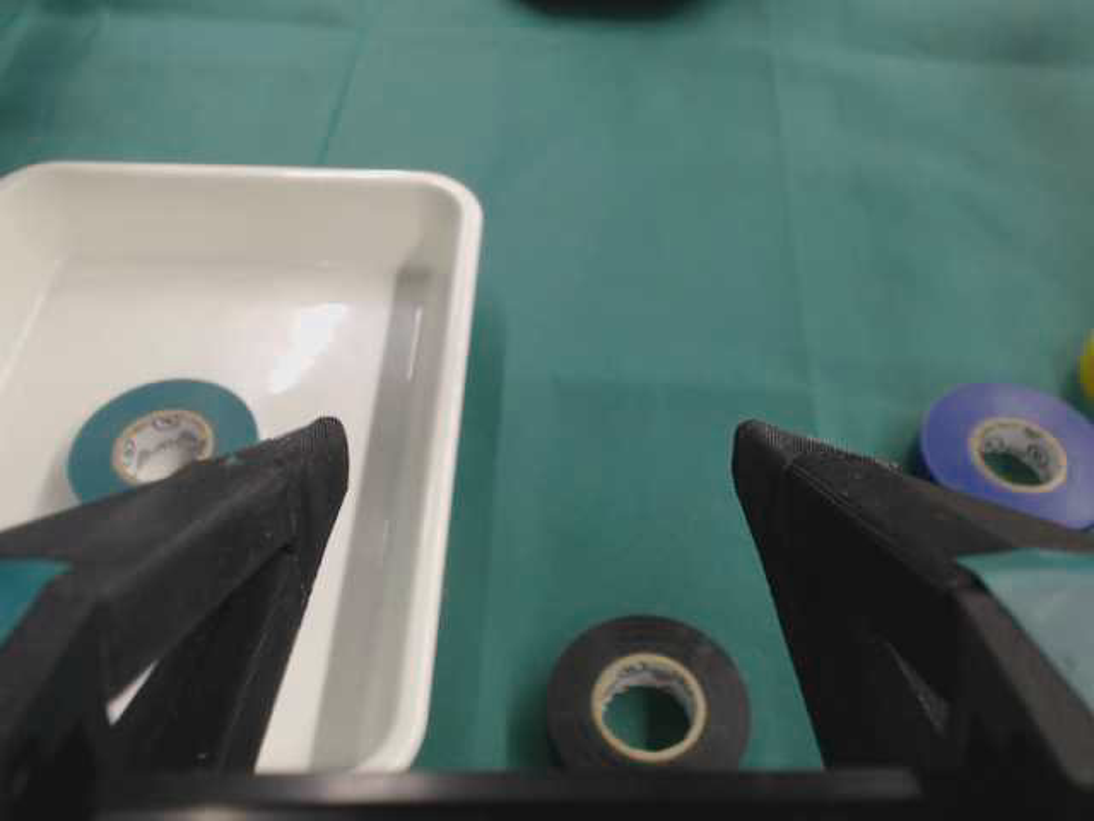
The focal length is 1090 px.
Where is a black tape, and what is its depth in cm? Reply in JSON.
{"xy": [621, 650], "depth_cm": 37.3}
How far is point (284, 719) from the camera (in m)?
0.37
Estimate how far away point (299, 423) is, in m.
0.46
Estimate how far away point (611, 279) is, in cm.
51.8
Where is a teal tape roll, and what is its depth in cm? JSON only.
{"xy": [164, 426], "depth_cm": 43.7}
